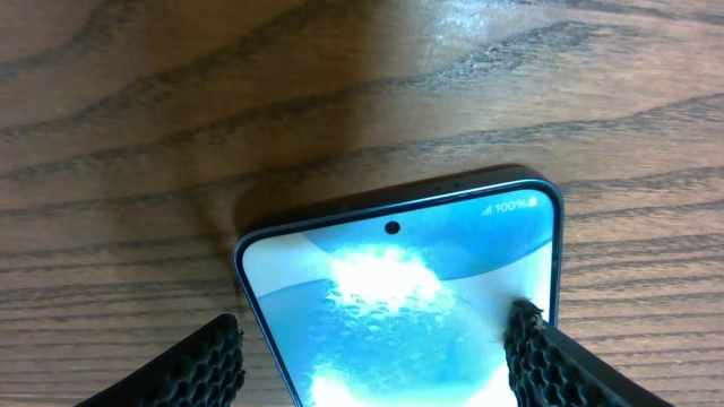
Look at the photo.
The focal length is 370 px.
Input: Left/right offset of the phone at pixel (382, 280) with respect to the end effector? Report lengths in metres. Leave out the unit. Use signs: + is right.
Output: 0.006
